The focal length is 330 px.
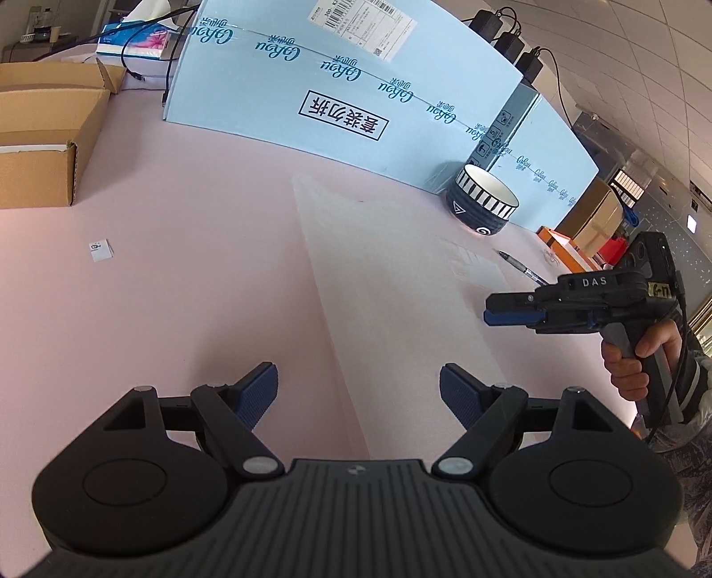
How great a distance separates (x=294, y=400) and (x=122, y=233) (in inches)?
6.44

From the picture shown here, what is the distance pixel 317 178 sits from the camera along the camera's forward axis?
39.0cm

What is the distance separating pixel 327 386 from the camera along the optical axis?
189mm

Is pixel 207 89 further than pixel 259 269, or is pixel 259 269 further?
pixel 207 89

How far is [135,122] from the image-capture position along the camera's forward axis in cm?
29.9

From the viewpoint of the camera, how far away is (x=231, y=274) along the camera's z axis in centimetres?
21.4

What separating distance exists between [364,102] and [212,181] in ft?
0.825

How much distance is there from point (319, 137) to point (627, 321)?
16.94 inches

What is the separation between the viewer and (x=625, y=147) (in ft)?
14.724

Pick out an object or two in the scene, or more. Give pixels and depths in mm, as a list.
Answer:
- pink table [178,276]: 190 mm
- shopping bag [356,285]: 272 mm
- light-blue carton [338,102]: 401 mm

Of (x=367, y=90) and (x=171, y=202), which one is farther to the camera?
(x=367, y=90)

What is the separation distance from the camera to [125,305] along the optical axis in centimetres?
15.6

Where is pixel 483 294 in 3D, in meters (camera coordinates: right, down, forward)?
(0.149, 0.005, 0.374)

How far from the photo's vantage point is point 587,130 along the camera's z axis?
509.3 centimetres

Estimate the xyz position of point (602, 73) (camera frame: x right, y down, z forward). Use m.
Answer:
(3.285, -2.902, 2.807)

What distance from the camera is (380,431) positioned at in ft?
0.596

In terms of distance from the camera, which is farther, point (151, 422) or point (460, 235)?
point (460, 235)

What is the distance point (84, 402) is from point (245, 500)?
0.400 feet
